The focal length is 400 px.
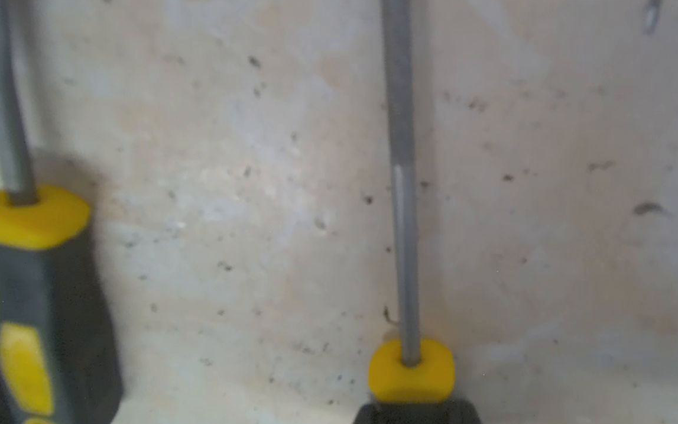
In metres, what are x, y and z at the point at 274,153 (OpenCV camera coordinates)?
(-0.010, -0.009, 0.069)

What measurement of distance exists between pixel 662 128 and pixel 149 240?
9.0cm

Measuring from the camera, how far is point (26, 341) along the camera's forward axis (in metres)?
0.085

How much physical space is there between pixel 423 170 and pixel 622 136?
0.031 m

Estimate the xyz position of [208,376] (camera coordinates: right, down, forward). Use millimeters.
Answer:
(-28, 34, 101)

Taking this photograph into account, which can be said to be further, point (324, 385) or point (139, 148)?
point (324, 385)

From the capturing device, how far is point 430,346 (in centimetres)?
8.0

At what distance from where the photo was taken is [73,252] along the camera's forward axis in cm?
8.2

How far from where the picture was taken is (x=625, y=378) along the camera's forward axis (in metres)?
0.076

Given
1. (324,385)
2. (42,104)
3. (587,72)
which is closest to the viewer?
(587,72)

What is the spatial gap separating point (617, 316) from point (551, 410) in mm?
28

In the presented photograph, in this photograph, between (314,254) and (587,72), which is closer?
(587,72)

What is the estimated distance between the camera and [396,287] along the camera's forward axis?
7.6cm

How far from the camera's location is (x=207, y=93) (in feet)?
0.217

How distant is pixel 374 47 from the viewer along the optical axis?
0.185ft

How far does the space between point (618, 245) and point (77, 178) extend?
0.095m

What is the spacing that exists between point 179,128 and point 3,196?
0.109ft

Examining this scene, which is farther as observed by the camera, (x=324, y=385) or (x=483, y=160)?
(x=324, y=385)

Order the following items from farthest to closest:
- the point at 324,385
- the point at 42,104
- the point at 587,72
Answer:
the point at 324,385 > the point at 42,104 > the point at 587,72

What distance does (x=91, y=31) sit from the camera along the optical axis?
0.213 ft

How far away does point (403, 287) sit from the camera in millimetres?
73

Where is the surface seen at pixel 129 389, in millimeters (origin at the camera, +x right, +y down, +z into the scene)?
(-47, 38, 108)

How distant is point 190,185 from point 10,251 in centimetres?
2.9
